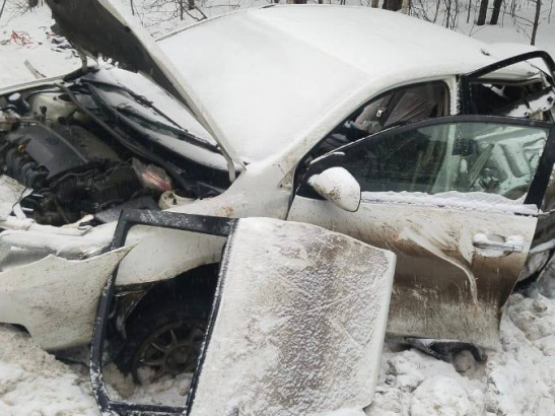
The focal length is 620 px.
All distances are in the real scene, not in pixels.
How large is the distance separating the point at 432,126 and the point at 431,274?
71 cm

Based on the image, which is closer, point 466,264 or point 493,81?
point 466,264

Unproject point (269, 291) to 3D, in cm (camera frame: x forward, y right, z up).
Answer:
(240, -3, -32)

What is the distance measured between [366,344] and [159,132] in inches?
57.9

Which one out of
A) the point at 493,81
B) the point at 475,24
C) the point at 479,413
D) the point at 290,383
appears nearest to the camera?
the point at 290,383

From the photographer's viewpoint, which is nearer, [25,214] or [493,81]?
[25,214]

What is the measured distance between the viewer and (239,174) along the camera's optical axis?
109 inches

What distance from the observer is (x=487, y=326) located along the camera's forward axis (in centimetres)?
305

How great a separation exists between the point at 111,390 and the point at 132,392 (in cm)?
30

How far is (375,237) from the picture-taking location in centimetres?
292

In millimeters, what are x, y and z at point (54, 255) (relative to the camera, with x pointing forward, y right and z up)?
(2414, -872, -184)

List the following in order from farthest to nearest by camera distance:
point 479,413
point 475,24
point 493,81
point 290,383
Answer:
point 475,24
point 493,81
point 479,413
point 290,383

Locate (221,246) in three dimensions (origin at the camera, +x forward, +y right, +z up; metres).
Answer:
(2.68, -0.24, -0.16)

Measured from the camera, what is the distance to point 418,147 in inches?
117

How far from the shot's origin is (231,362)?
2251 mm

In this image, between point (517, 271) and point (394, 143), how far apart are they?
835 millimetres

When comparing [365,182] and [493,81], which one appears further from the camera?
[493,81]

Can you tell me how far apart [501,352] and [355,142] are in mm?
1348

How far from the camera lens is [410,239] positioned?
292 centimetres

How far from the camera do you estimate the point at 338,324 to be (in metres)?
2.49

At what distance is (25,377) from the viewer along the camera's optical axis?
2.43 m

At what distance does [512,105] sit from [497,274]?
187 cm

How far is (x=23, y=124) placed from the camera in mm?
3493
